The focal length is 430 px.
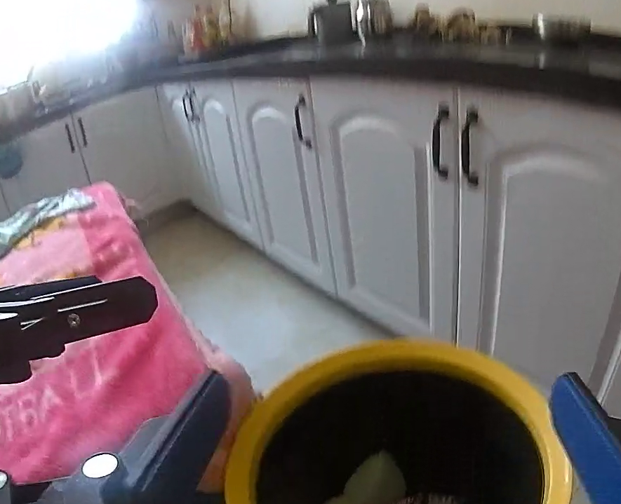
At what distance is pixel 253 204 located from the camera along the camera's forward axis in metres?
1.395

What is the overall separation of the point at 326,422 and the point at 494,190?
430 millimetres

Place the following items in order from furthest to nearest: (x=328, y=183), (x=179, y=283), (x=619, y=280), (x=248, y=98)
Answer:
(x=179, y=283)
(x=248, y=98)
(x=328, y=183)
(x=619, y=280)

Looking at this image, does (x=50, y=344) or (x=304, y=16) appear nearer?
(x=50, y=344)

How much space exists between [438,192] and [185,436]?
68.8 centimetres

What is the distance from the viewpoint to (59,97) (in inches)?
71.56

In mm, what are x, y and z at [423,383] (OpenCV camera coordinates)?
(107, 128, 396)

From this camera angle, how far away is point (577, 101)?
17.31 inches

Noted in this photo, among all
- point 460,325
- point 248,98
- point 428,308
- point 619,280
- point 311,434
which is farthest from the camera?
point 248,98

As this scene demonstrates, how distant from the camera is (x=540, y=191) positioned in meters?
0.545

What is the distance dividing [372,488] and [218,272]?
126.7cm

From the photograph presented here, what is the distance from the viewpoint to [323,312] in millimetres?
1296

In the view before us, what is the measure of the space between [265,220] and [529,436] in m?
1.138

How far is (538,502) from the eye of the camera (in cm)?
25.1

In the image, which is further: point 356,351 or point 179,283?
point 179,283

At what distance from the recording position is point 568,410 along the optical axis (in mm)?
91

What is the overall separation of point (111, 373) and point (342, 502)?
0.284 m

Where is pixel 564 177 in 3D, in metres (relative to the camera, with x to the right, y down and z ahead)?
(0.339, -0.104, 0.504)

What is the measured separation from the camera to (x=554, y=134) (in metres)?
0.489

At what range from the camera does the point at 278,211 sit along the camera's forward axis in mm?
1272

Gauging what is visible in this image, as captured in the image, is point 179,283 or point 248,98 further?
point 179,283

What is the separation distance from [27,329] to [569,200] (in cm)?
60.1

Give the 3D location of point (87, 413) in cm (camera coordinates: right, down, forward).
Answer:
(-19.9, 13.4, 32.0)
